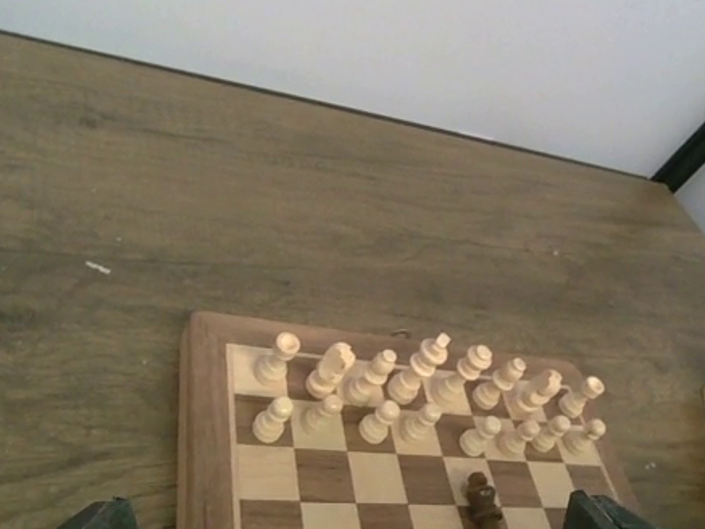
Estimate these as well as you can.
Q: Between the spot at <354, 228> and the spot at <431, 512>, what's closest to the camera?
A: the spot at <431, 512>
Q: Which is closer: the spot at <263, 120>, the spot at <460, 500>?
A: the spot at <460, 500>
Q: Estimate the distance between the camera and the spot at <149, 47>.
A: 58.1 cm
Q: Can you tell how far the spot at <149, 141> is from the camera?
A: 48.7 cm
